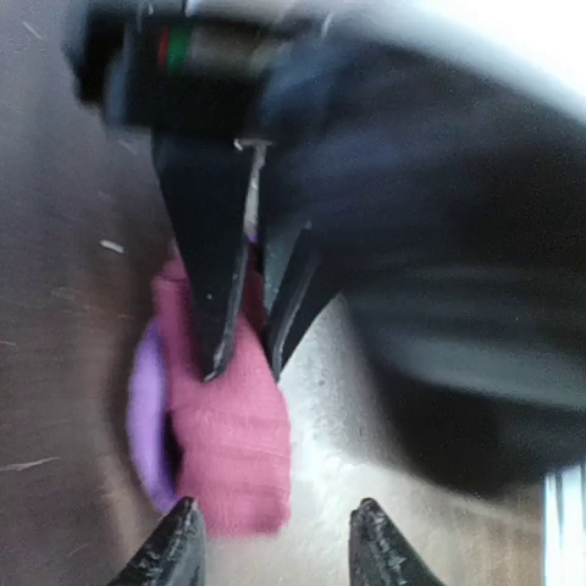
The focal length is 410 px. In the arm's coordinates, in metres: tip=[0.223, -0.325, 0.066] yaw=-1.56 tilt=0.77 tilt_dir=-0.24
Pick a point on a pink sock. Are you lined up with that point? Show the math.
Pink sock: at (231, 420)
Spot straight below the gripper: (259, 503)
Offset right in the picture ≈ -0.010 m
Offset up in the picture ≈ 0.026 m
Picture right, in the arm's axes = (cos(yaw), sin(yaw)) = (cos(-1.56), sin(-1.56)) = (0.011, -1.000)
Picture up, in the arm's axes = (-sin(yaw), cos(yaw)) = (1.000, 0.011)
Move = offset right × picture right + offset up × picture up = -0.010 × (0.011, -1.000) + 0.026 × (1.000, 0.011) = (0.026, 0.010) m
New position = tip + move = (0.223, -0.325) + (0.026, 0.010) = (0.249, -0.315) m
Length of the move = √(0.026² + 0.010²) = 0.028 m
Lined up (within 0.02 m)? 0.028 ≥ 0.02, so no
